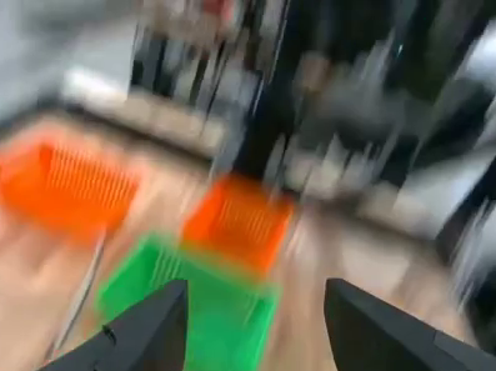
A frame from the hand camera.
Q1. TCP to the green basket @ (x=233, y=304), side/vertical/depth components?
A1. Move 0 centimeters left, 17 centimeters down and 29 centimeters forward.

